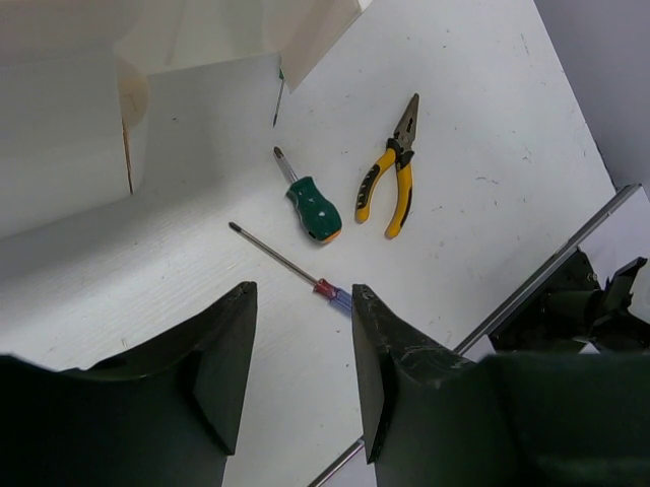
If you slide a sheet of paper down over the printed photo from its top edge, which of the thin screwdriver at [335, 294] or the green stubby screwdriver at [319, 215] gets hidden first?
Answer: The green stubby screwdriver
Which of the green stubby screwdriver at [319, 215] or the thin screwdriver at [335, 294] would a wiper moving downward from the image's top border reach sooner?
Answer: The green stubby screwdriver
